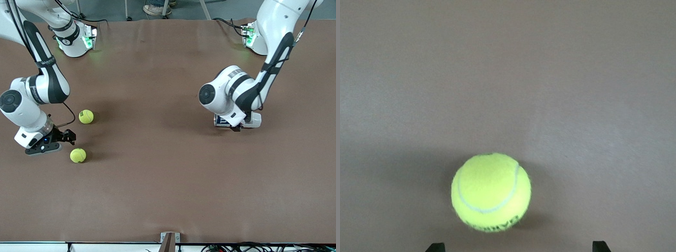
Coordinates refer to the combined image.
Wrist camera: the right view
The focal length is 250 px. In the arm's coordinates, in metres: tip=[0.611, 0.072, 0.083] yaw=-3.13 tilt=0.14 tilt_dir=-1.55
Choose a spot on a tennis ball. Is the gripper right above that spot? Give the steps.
Tennis ball: at (491, 192)
Spot straight below the gripper: (524, 218)
Offset right in the picture ≈ -0.023 m
Offset up in the picture ≈ 0.033 m
Picture right, in the arm's axes = (cos(yaw), sin(yaw)) = (cos(-3.13), sin(-3.13)) = (-1.000, -0.012)
Picture up, in the arm's axes = (-sin(yaw), cos(yaw)) = (0.012, -1.000)
Move = offset right × picture right + offset up × picture up = -0.023 × (-1.000, -0.012) + 0.033 × (0.012, -1.000) = (0.023, -0.033) m
Target = tip + move = (0.611, 0.072) + (0.023, -0.033) = (0.634, 0.039) m
Length of the move = √(0.023² + (-0.033)²) = 0.040 m
Lined up (within 0.02 m)? 0.040 ≥ 0.02, so no
